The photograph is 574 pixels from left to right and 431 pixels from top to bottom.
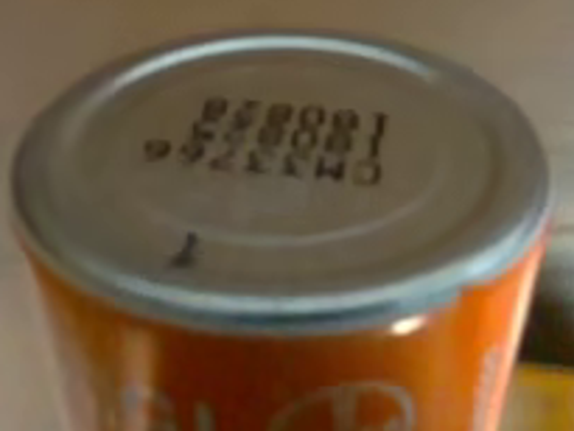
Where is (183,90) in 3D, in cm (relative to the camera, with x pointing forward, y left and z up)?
(7.1, 0.8, 1.0)

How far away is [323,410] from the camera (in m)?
0.055

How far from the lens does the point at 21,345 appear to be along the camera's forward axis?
20.2 cm

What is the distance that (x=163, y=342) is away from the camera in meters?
0.054

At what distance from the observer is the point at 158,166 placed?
6.4 cm

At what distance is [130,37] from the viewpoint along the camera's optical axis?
16.8cm

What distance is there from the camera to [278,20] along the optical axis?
0.168 meters

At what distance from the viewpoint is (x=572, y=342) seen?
0.210 meters

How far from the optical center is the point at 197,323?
5.3 cm

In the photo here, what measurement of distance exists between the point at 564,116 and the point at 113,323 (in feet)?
0.472

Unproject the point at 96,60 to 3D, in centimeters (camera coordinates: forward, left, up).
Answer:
(17.0, 3.5, 2.8)

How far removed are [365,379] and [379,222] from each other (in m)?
0.010

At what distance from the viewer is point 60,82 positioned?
0.564ft

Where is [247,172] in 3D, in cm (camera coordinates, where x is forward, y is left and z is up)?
(6.3, 0.3, 0.3)
